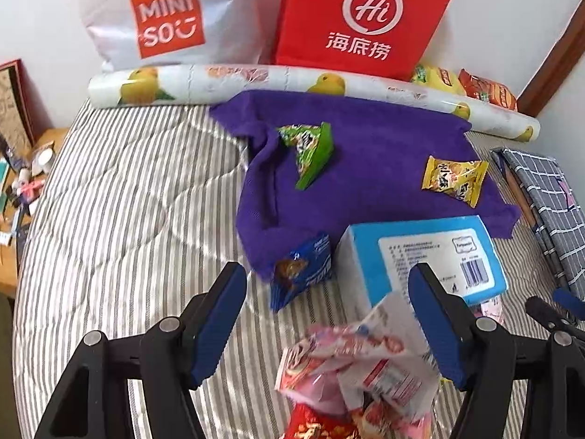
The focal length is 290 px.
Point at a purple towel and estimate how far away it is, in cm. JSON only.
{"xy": [372, 177], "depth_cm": 34.2}
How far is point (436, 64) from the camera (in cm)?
54.5
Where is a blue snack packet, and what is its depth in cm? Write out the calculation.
Location: (307, 265)
Endpoints: (270, 290), (330, 251)
Apparent size = sqrt((330 - 270)**2 + (290 - 251)**2) = 72 px
Real size ~ 5.7 cm
Distance from the camera = focal length * real size / apparent size = 290 * 5.7 / 72 = 23.0 cm
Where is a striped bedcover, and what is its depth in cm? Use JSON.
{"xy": [131, 234], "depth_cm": 22.2}
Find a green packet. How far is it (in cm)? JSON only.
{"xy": [313, 141], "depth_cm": 28.6}
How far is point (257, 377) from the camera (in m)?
0.184
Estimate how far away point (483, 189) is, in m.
0.366
